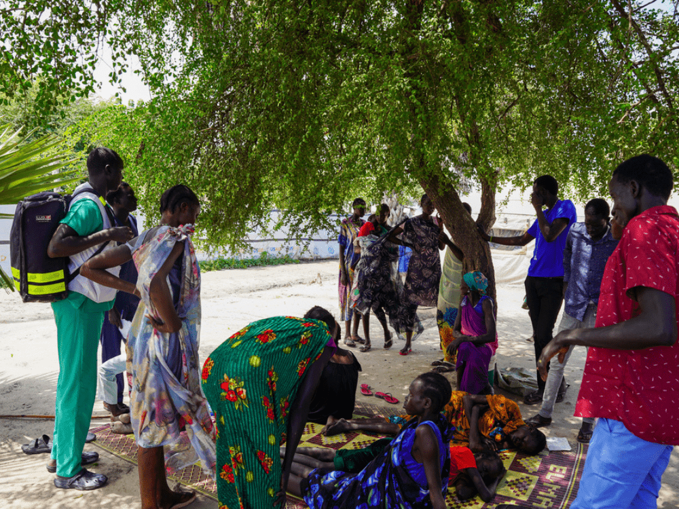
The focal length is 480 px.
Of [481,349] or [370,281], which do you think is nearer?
[481,349]

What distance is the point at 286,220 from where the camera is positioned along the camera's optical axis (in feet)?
15.9

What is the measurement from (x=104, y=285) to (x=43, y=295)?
521mm

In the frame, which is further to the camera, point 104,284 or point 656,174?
point 104,284

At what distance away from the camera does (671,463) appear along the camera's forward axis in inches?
157

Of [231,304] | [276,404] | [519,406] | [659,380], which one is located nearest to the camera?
[659,380]

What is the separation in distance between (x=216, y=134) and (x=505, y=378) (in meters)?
4.19

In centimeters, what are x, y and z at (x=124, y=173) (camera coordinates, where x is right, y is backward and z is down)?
(-229, -511, -87)

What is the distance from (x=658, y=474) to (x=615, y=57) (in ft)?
14.2

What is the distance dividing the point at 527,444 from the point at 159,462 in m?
2.83

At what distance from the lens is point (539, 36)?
4305 mm

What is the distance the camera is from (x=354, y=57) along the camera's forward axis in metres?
4.12

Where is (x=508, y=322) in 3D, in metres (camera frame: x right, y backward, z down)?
(3.32, -9.45, 1.33)

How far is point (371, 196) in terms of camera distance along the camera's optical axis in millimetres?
4254

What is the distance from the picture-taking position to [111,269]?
3.51m

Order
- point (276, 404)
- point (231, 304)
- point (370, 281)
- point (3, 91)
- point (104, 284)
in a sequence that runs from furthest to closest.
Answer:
point (231, 304) → point (370, 281) → point (3, 91) → point (104, 284) → point (276, 404)

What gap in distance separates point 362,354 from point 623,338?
539 cm

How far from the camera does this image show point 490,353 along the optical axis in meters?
4.80

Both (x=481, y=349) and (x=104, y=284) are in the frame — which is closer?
(x=104, y=284)

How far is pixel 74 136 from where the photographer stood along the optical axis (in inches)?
239

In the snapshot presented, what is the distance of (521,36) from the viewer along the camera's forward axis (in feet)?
13.5

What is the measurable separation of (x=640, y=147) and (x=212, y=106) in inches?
148

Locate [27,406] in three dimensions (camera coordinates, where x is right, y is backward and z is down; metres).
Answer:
(-3.15, -4.84, 1.54)
